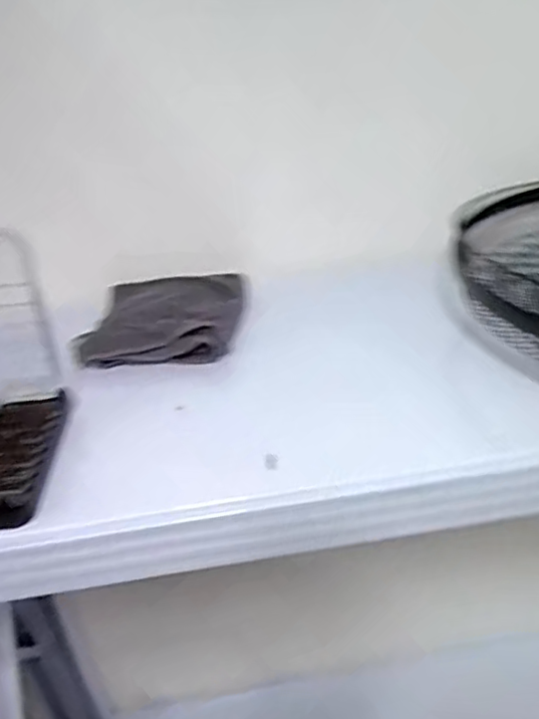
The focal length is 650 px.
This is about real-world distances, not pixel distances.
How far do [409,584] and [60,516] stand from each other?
896 mm

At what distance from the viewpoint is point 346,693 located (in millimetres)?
1181

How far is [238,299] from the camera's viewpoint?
0.71 metres

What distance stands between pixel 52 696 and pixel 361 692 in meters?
0.57

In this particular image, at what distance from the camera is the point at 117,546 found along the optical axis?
439 millimetres

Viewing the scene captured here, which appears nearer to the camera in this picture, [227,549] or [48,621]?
[227,549]

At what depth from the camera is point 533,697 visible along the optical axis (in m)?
1.15

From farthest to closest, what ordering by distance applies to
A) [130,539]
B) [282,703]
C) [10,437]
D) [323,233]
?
[282,703]
[323,233]
[10,437]
[130,539]

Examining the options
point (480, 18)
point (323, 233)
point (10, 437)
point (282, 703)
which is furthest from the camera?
point (282, 703)

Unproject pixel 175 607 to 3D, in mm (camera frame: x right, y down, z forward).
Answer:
(-167, 441, 1103)

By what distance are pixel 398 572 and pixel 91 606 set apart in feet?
1.84

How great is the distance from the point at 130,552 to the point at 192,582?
708 mm

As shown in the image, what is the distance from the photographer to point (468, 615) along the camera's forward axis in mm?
1199

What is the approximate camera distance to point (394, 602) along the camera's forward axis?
1197 mm

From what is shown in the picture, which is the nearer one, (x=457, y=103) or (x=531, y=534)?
(x=457, y=103)

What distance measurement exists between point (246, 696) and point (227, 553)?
858 mm

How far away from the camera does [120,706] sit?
108.8 centimetres

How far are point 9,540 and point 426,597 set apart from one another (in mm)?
964

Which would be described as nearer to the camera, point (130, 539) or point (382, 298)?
point (130, 539)

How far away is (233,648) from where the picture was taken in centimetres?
114.7

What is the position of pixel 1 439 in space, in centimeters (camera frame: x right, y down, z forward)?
(-20.7, 6.4, 49.8)

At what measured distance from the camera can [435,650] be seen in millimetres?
1193

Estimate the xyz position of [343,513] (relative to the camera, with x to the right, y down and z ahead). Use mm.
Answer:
(53, 111, 451)
